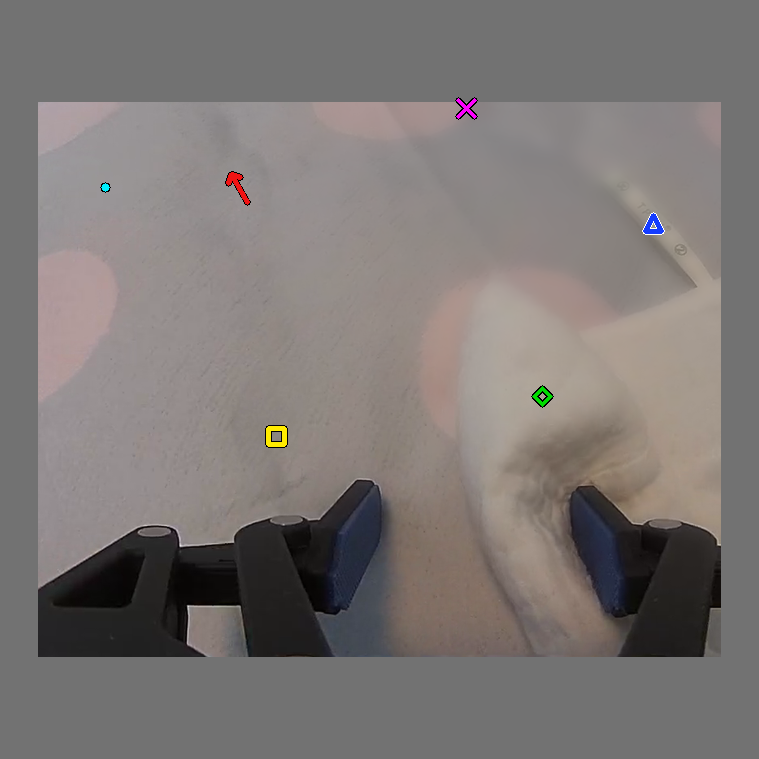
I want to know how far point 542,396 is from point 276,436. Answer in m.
0.080
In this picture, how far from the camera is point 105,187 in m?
0.250
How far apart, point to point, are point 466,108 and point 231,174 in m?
0.109
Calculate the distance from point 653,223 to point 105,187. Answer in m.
0.238
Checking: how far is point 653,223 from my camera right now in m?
0.212
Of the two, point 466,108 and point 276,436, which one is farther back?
point 466,108
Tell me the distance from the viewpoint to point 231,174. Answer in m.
0.243
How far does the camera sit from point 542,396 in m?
0.151
